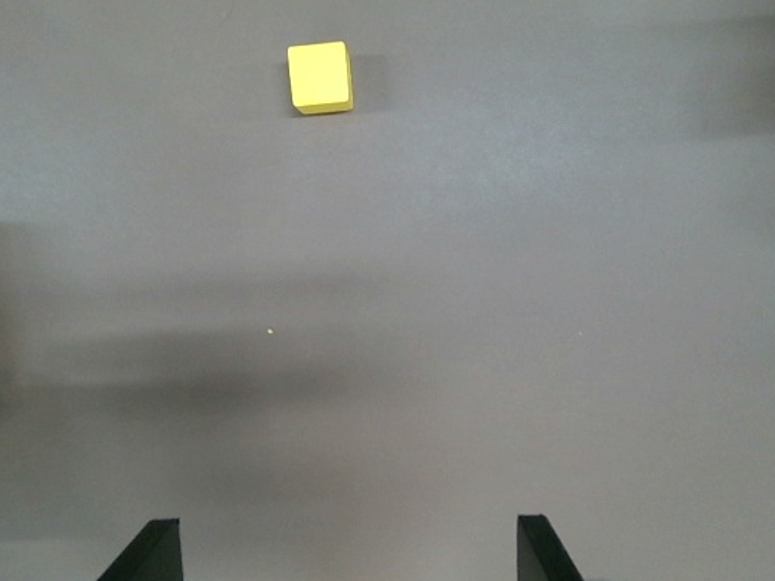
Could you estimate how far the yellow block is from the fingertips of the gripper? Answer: 426mm
